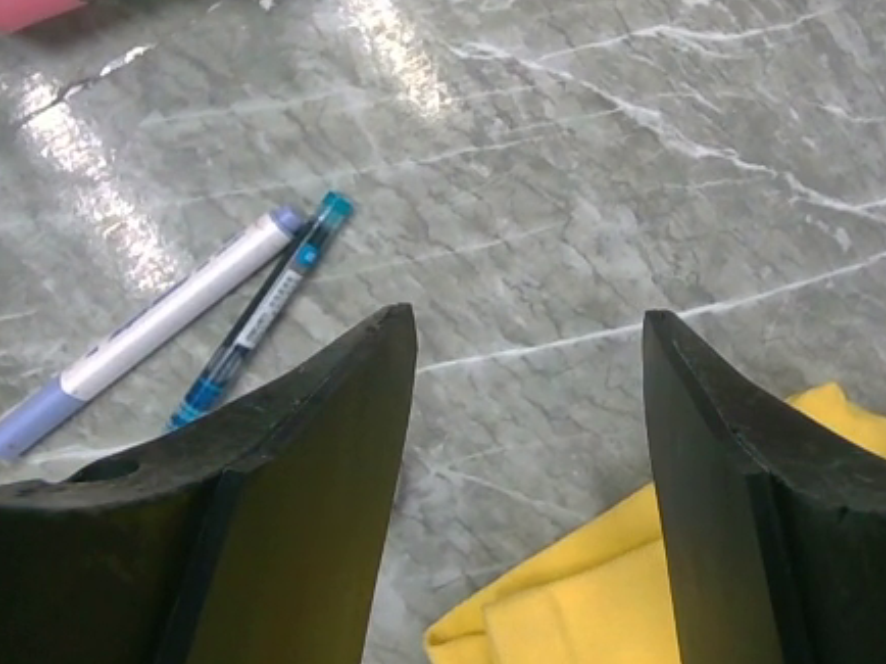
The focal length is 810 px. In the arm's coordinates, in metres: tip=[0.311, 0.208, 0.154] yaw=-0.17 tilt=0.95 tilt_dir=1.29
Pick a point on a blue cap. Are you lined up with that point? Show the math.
Blue cap: pixel (39, 415)
Spot straight below the gripper: (485, 302)
Offset right in the picture ~ -0.146 m
Offset up in the picture ~ -0.037 m
Picture right, in the arm's axes = (cos(yaw), sin(yaw)) = (cos(-0.17), sin(-0.17)) = (0.986, -0.169)
Picture up, in the arm's axes = (-sin(yaw), cos(yaw)) = (0.169, 0.986)
Move = offset right * picture right + offset up * picture up = -0.146 * (0.986, -0.169) + (-0.037) * (0.169, 0.986) = (-0.150, -0.012) m
Target = tip + move = (0.311, 0.208) + (-0.150, -0.012) = (0.161, 0.196) m
Length of the move = sqrt((-0.150)**2 + (-0.012)**2) = 0.150 m
Lined up (within 0.02 m)? 0.150 >= 0.02, so no
